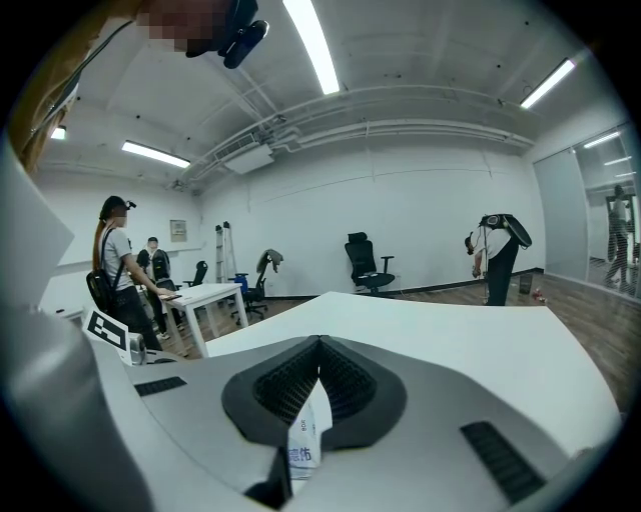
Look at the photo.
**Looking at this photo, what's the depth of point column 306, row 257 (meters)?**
2.75

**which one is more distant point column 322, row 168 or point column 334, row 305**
point column 322, row 168

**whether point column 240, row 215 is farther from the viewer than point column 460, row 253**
Yes.

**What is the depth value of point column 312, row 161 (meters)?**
2.53

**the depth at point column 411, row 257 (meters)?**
2.35

